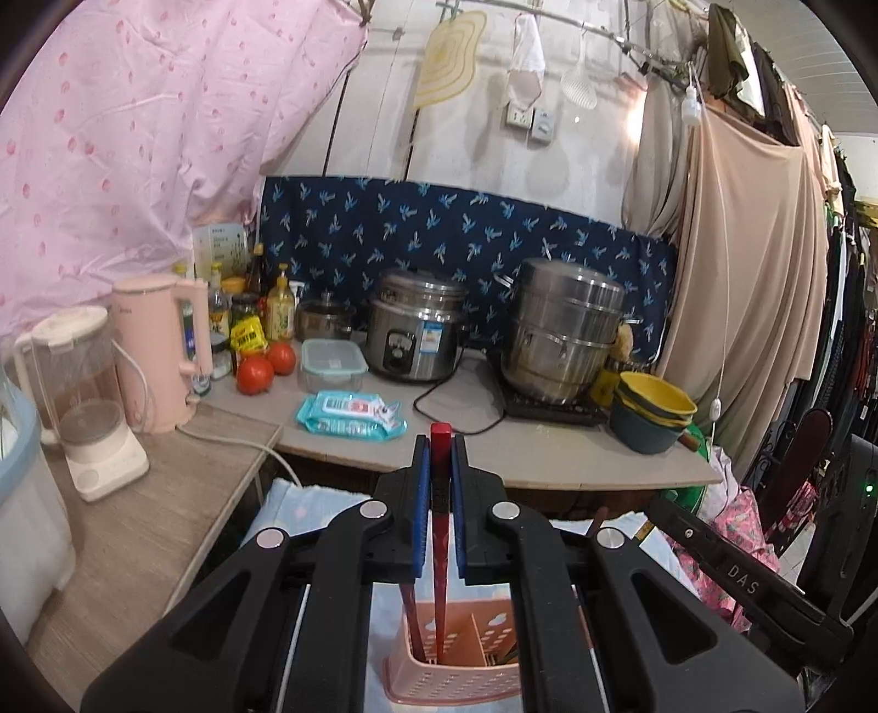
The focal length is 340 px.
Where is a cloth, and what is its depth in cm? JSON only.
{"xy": [522, 90], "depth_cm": 71.4}
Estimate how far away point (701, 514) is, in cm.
69.6
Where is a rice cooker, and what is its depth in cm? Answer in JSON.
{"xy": [416, 310], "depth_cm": 77.4}
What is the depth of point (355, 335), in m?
1.038
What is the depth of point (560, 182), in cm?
102.6
